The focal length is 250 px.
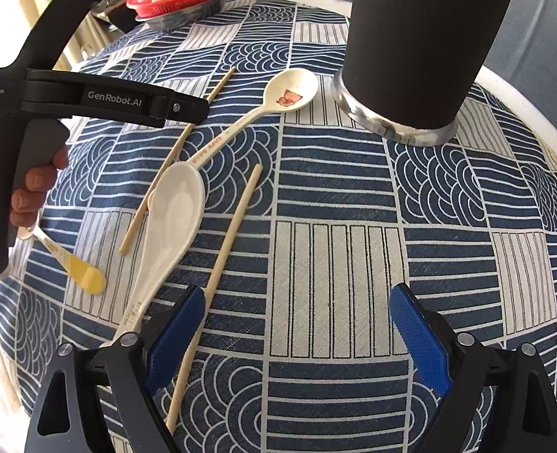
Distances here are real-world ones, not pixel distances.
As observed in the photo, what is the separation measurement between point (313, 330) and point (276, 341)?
0.063 feet

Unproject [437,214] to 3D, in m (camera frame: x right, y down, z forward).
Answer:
(0.101, -0.007, 0.138)

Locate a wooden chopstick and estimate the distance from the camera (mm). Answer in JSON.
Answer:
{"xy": [171, 156], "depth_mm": 165}

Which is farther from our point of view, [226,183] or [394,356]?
[226,183]

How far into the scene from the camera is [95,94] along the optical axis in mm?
75

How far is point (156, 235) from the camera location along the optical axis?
0.13 m

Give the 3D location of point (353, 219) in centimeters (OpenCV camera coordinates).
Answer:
(4.3, -0.4, 14.1)

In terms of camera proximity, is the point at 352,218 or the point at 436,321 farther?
the point at 352,218

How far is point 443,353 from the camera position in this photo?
0.06m

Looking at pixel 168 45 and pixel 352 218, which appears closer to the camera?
pixel 352 218

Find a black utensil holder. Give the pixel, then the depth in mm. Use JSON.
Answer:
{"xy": [423, 34], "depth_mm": 94}

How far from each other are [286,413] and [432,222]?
0.14 meters

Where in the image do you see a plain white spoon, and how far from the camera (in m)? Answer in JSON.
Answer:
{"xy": [175, 208], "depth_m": 0.129}

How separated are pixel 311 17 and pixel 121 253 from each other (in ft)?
1.21

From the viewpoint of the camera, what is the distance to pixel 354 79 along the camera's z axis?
159 mm

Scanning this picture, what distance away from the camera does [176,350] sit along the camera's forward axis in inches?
3.13

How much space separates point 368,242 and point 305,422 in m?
0.10

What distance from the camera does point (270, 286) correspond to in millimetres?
128

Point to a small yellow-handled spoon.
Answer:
(75, 269)

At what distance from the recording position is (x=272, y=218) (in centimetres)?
14.4

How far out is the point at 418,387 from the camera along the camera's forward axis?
0.324ft
